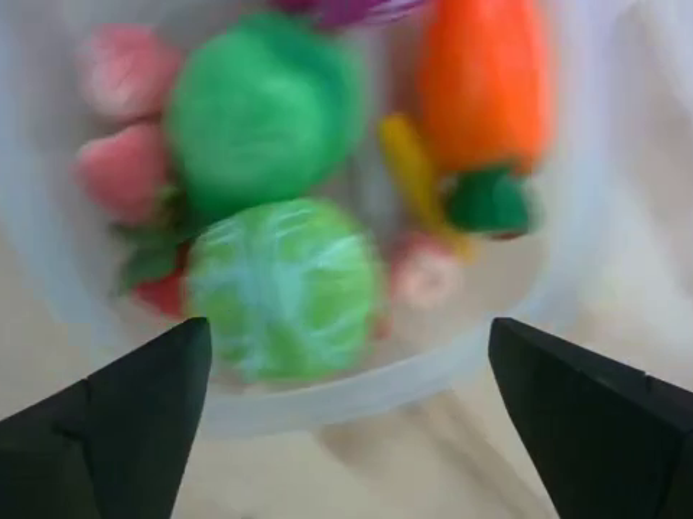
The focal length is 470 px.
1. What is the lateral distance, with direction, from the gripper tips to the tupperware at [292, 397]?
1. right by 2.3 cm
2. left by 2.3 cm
2
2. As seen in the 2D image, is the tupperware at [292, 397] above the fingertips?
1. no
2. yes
1
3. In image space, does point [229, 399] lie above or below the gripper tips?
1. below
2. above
1
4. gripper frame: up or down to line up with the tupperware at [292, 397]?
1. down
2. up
1
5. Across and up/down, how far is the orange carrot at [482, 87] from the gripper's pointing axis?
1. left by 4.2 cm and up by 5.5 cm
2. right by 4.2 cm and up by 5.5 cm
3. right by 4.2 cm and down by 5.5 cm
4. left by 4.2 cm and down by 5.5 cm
2
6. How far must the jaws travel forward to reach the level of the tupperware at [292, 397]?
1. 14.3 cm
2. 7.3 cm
2
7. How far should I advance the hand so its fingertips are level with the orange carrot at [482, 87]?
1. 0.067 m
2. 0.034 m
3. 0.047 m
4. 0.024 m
1
